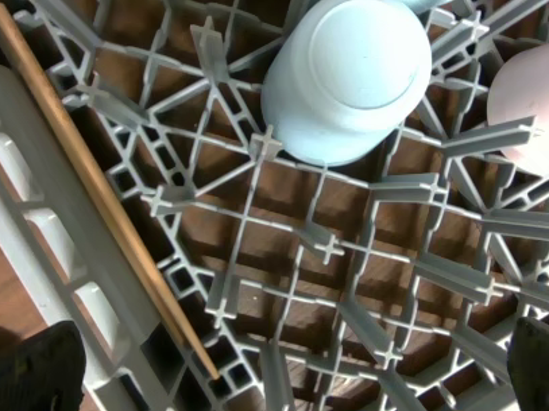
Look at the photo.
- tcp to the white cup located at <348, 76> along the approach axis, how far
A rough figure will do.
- 10 cm
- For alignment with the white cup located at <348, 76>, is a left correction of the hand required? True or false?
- false
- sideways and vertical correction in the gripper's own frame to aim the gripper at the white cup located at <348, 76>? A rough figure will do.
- 2 cm right, then 4 cm up
